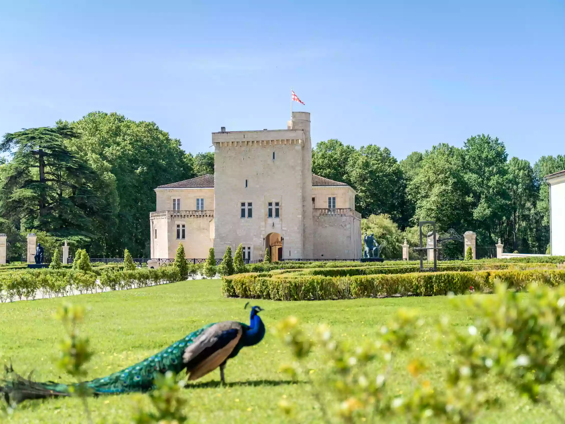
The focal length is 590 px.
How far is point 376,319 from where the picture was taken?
12.5 m

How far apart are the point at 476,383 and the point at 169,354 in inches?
160

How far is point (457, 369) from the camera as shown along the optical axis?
11.1ft

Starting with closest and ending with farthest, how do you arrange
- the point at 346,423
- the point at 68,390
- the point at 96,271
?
the point at 346,423 < the point at 68,390 < the point at 96,271

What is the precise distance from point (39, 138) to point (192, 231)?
1495 cm

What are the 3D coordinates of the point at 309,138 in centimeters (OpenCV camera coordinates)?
(223, -600, 4865)

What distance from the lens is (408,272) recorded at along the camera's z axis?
78.9 feet

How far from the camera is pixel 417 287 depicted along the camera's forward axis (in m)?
18.5

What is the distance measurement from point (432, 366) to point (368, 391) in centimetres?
490

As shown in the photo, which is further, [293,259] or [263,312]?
[293,259]

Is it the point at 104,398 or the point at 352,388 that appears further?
the point at 104,398

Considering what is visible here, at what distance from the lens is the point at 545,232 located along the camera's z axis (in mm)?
63969

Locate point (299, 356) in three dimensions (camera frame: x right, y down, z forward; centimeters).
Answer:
(11, 93, 380)

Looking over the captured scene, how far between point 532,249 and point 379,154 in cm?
1935

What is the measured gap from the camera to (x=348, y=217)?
47.4 metres

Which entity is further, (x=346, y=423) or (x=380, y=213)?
(x=380, y=213)

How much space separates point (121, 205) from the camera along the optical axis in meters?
58.0

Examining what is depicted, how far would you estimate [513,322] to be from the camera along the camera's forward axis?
347cm

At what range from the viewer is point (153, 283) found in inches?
1189

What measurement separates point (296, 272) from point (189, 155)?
182ft

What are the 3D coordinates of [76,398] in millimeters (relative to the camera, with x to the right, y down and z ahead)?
(-2424, 2204, 6937)

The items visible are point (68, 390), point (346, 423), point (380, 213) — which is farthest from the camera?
point (380, 213)

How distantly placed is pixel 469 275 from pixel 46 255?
35102 mm
